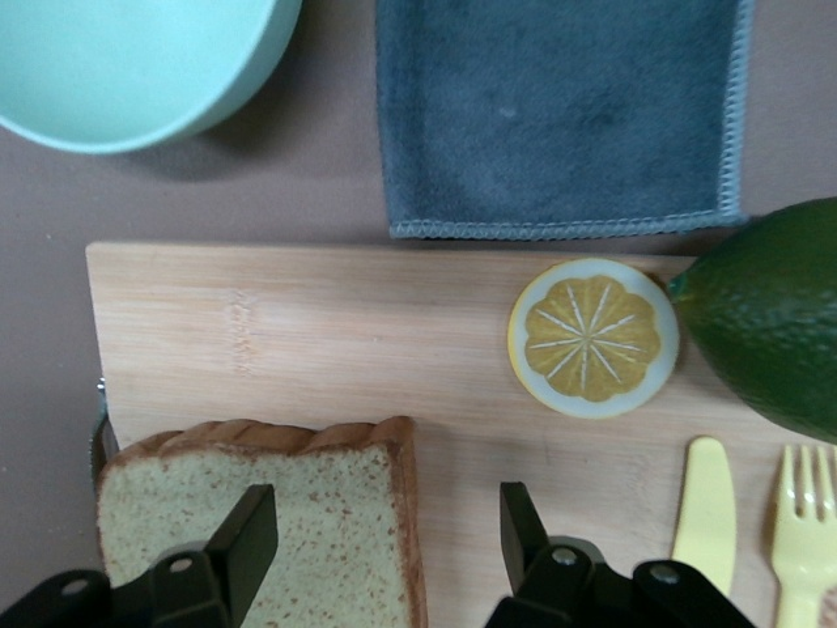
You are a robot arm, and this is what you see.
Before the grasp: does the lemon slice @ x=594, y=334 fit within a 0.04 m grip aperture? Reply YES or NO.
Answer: NO.
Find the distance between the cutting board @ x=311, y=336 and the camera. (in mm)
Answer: 202 mm, roughly.
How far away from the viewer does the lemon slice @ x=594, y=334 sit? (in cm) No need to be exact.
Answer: Around 18 cm.
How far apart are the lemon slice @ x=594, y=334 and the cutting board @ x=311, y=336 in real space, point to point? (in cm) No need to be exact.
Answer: About 11 cm.
